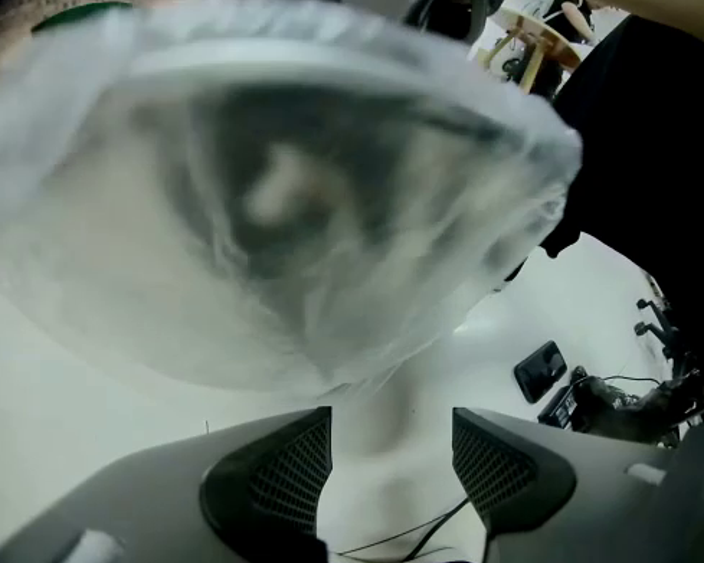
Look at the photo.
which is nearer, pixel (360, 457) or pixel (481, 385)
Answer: Pixel (360, 457).
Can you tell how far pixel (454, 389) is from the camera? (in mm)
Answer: 299 millimeters.
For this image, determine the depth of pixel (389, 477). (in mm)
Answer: 226 millimeters.
